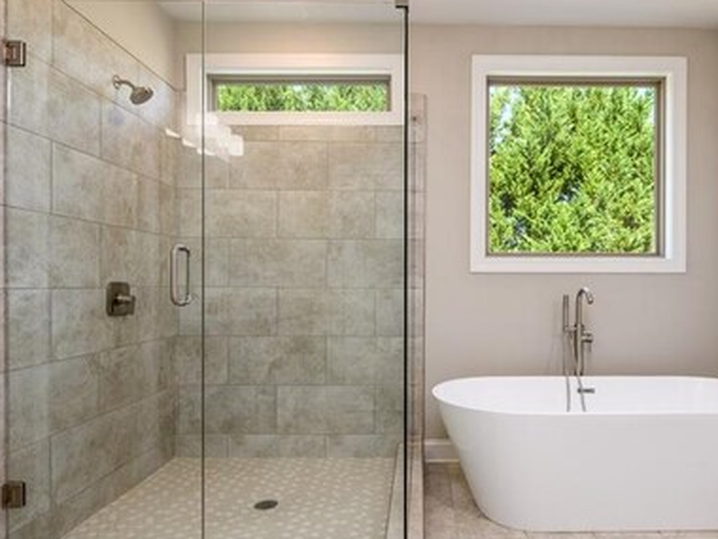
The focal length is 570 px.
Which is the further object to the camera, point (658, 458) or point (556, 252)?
point (556, 252)

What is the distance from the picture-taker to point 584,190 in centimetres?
342

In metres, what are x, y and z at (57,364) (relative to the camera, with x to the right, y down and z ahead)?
(-1.18, 0.38, 2.40)

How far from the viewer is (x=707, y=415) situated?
2.17 m

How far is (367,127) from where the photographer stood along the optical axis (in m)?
2.84

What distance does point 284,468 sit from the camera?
9.00 feet

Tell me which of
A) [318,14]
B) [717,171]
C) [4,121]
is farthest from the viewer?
[717,171]

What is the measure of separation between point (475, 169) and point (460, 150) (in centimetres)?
14

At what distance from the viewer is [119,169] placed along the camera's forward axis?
269cm

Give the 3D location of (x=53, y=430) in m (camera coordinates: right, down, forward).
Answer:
(-1.18, 0.64, 2.38)

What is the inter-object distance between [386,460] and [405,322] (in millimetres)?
761

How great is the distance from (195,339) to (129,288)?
0.36m

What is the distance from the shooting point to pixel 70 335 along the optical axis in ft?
8.09

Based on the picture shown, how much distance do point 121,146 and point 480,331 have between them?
2.09 m

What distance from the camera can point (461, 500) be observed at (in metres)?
2.75

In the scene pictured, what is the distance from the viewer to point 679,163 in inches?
126

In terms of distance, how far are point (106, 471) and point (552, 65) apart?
314 centimetres

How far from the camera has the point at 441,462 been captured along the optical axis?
3.27 meters

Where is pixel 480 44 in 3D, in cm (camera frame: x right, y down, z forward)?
(73, -132, 331)

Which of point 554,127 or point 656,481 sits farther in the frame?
point 554,127

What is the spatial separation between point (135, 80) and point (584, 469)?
2613 millimetres

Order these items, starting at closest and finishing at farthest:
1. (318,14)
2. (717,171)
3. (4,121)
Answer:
(4,121) < (318,14) < (717,171)

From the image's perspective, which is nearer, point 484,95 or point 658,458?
point 658,458
